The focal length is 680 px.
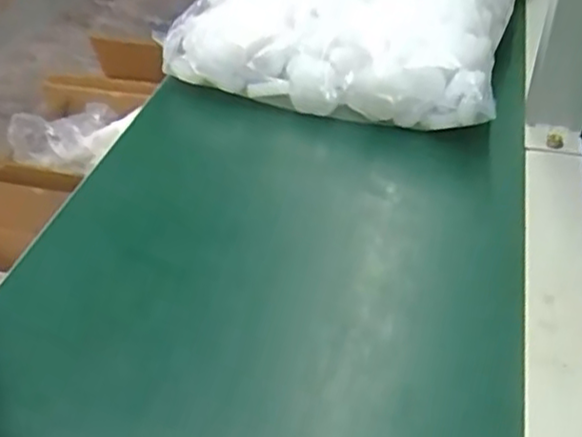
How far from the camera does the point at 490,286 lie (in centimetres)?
38.7

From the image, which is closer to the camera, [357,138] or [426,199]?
[426,199]

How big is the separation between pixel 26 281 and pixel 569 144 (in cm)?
37.8

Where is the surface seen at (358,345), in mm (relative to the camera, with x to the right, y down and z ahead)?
(36, 67, 357)

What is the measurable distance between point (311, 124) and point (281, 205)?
9.1 centimetres

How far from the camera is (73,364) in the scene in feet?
1.173

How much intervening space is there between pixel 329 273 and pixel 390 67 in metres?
0.178

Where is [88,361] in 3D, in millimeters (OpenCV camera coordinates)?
(-108, 76, 360)

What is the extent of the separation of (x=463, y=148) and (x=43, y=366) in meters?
0.314

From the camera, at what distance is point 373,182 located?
1.545 ft

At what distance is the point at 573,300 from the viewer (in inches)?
14.96

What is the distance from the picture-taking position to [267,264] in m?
0.419

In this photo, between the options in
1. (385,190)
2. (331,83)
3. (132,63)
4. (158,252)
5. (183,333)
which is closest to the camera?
(183,333)

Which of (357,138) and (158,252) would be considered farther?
(357,138)

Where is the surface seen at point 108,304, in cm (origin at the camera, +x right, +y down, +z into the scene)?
(-10.5, 4.9, 38.6)

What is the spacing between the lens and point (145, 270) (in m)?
0.408

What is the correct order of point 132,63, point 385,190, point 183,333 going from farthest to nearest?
point 132,63 → point 385,190 → point 183,333

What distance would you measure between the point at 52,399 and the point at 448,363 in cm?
20.3

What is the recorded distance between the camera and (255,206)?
45.8 cm

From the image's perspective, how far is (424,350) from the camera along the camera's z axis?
35.8 centimetres

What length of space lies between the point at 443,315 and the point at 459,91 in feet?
0.570

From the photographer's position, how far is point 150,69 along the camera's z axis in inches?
41.87

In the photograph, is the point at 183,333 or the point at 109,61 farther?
the point at 109,61
